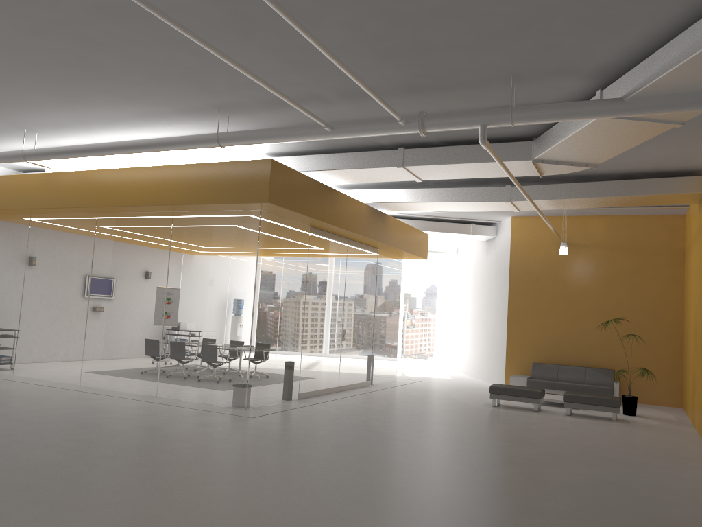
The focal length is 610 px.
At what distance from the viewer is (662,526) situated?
5.20m

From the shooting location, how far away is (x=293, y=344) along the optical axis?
11.2 metres

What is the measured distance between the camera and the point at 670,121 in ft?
23.2

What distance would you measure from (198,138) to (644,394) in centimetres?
1167

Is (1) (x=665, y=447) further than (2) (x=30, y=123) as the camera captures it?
No

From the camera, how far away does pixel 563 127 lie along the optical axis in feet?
26.5

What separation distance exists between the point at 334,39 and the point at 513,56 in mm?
1928

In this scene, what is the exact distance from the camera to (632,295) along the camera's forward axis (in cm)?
1463

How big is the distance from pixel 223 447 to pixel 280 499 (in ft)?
6.65

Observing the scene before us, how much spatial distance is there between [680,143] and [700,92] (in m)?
3.24

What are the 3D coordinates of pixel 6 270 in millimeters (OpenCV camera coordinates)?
(-7175, 150, 12663)

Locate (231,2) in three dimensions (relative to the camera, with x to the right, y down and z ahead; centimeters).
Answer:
(-113, -247, 576)

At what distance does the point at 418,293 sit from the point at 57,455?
1852cm

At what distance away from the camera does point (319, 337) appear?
1214 centimetres

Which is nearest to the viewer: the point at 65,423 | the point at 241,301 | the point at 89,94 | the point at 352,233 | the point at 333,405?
the point at 65,423

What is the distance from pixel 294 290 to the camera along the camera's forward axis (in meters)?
11.2

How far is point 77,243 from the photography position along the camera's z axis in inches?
467

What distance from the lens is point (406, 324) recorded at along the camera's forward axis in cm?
2370

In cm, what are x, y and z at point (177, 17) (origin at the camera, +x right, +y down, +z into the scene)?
(-175, -248, 613)

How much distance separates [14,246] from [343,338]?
7142 mm

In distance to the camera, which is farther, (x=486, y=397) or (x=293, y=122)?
(x=486, y=397)

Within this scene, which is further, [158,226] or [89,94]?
[158,226]

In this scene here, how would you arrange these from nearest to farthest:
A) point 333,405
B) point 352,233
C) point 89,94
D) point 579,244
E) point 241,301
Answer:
point 89,94 → point 241,301 → point 333,405 → point 352,233 → point 579,244
